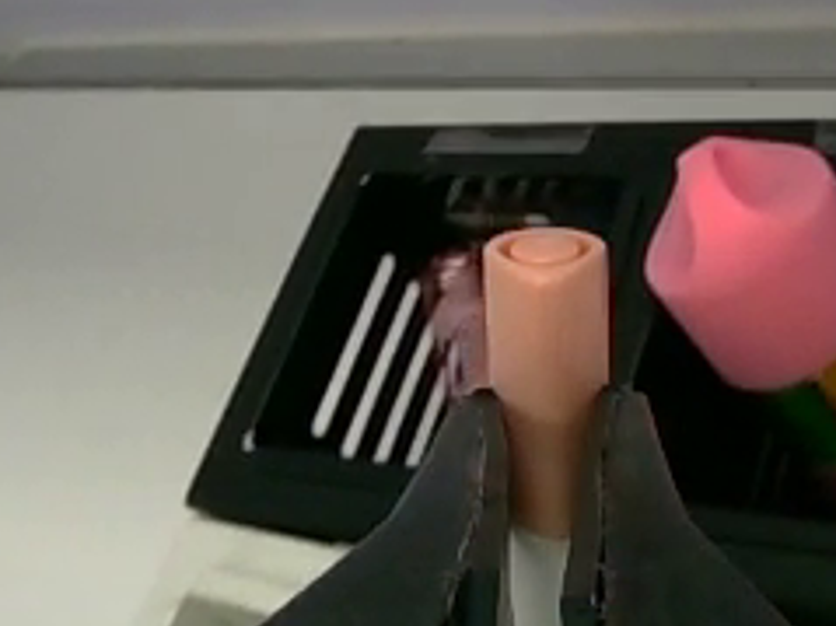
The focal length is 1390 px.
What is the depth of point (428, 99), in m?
0.56
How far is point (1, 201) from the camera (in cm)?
64.0
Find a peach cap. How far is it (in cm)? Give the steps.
Location: (543, 319)
Opposite edges: (545, 229), (545, 533)
Span in pixels = 533 - 229 = 304 px
True span ~ 3.2 cm
Depth = focal length * true span / span in pixels = 1390 * 3.2 / 304 = 14.6 cm
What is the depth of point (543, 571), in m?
0.14
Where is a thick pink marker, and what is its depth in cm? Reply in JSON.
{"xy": [767, 260], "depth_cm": 25.4}
